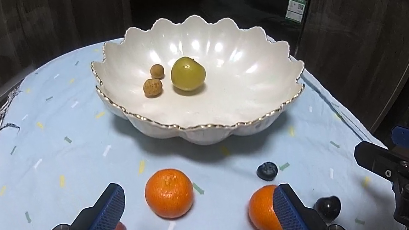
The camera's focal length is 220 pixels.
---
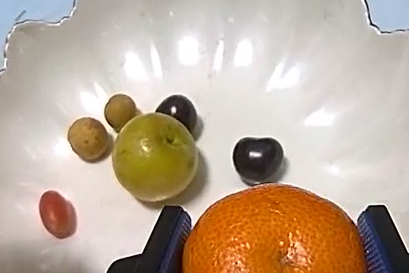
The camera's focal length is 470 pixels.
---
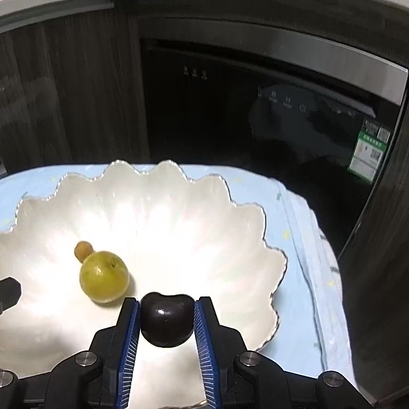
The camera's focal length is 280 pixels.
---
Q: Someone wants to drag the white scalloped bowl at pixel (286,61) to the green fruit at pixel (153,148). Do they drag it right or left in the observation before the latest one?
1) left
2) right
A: 1) left
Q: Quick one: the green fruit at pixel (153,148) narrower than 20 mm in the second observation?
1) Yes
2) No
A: 2) No
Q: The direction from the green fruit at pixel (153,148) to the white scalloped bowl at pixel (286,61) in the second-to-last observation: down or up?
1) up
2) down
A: 1) up
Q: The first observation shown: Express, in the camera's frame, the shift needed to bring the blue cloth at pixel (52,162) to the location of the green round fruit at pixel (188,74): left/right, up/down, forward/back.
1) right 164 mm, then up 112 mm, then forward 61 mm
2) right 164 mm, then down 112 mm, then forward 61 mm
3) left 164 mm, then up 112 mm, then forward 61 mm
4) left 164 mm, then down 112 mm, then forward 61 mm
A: 1) right 164 mm, then up 112 mm, then forward 61 mm
